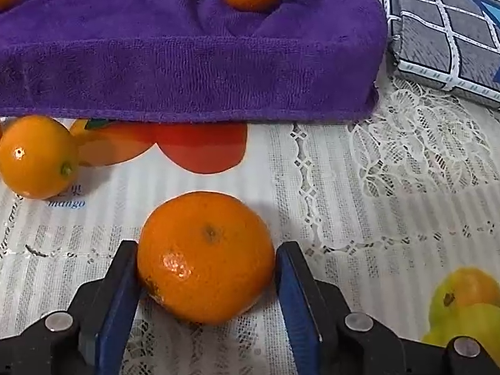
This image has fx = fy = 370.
Q1. The purple towel at [120, 24] is where the orange at [204, 257] has to end up. Which way does it move, left or right?
[a] right
[b] left
A1. [b] left

Q2. Which horizontal direction does the fruit at [36, 150] take toward the orange at [204, 257] in this image, right or left?
[a] right
[b] left
A2. [a] right

Q3. To get the purple towel at [120, 24] over to the fruit at [36, 150], would it have to move closer to the camera or farther from the camera?
[a] farther
[b] closer
A3. [b] closer

Q4. The purple towel at [120, 24] is the target. Does the orange at [204, 257] need to go farther from the camera or closer to it to reach it? Choose one.
[a] closer
[b] farther
A4. [b] farther

Q5. Toward the purple towel at [120, 24], does the orange at [204, 257] need to move up or down in the image?
[a] up
[b] down
A5. [a] up

Q6. Is the gripper opening of 0.86 in too narrow to fit around the orange at [204, 257]?
[a] No
[b] Yes
A6. [b] Yes

